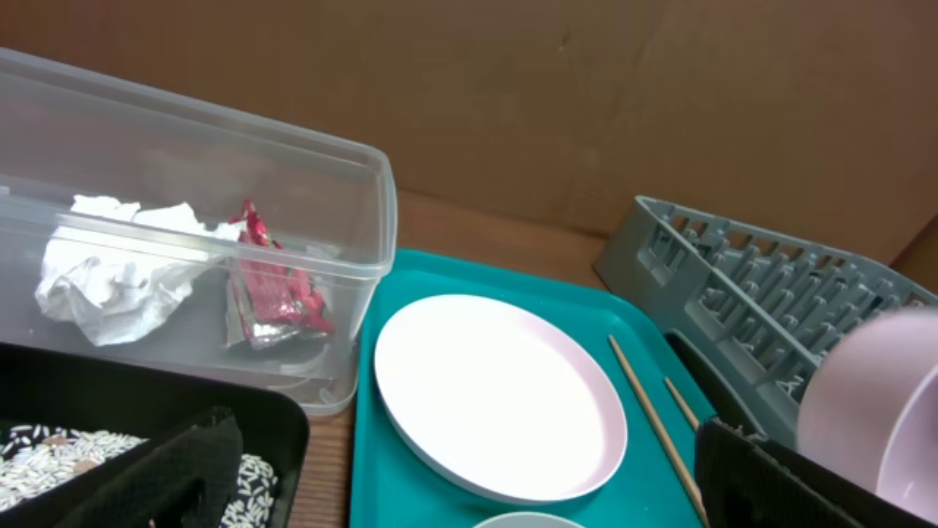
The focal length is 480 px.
How far left or right of the fingertips is the plate at (500, 396)?
Options: right: 2.2 cm | left: 2.2 cm
right: 2.2 cm
Would the gripper still be short of the plate at (500, 396) after advancing 10 cm in the direction it points?
Options: No | Yes
Yes
